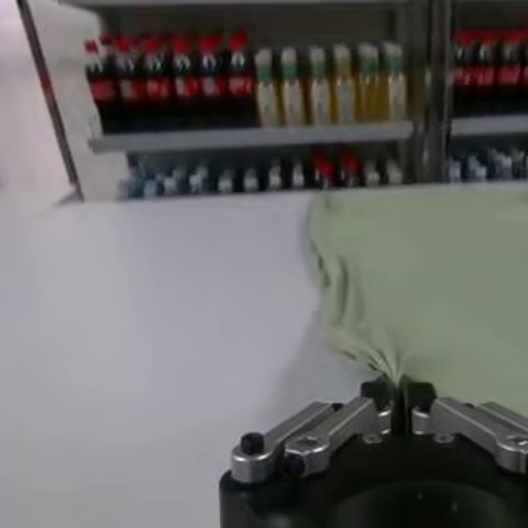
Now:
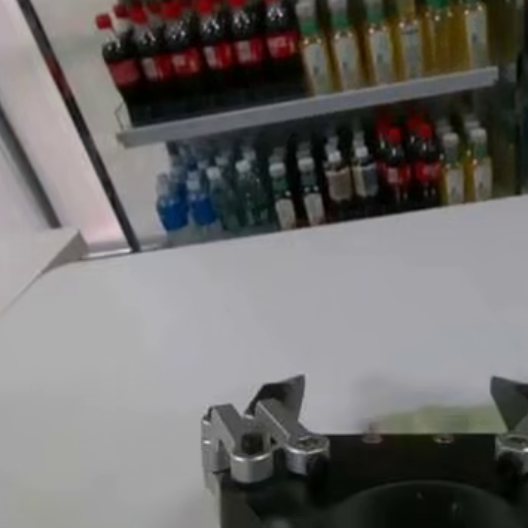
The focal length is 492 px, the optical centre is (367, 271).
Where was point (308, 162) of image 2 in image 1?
[253, 183]
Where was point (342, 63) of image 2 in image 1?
[289, 105]
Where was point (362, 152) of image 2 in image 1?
[299, 179]
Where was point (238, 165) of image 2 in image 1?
[191, 179]
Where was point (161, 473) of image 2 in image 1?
[146, 283]
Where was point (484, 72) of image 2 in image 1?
[401, 124]
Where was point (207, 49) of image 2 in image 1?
[177, 80]
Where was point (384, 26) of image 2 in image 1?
[325, 81]
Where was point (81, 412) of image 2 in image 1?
[95, 262]
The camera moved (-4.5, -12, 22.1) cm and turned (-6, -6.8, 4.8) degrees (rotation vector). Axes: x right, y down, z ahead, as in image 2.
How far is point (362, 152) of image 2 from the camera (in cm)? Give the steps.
Match in image 1: (299, 179)
Lens distortion: small
Corrected for the turn = (299, 179) rotated by (6, 6.8, -4.8) degrees = (347, 129)
Shift in y = 129 − 152 = -23 px
Pixels from centre = 129 − 271 = -142 px
Depth = (focal length × move down − pixels from centre × move ahead) / shift = (492 × (-12) − (-142) × 22.1) / (-23) = (-5904 − (-3138.2)) / (-23) = -2765.8 / (-23) = 120.3 cm
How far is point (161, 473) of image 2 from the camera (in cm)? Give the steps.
Match in image 1: (146, 283)
Lens distortion: small
Corrected for the turn = (146, 283) rotated by (6, 6.8, -4.8) degrees = (212, 247)
Shift in y = 247 − 473 = -226 px
Pixels from centre = 247 − 271 = -24 px
Depth = (focal length × move down − pixels from centre × move ahead) / shift = (492 × (-12) − (-24) × 22.1) / (-226) = (-5904 − (-530.4)) / (-226) = -5373.6 / (-226) = 23.8 cm
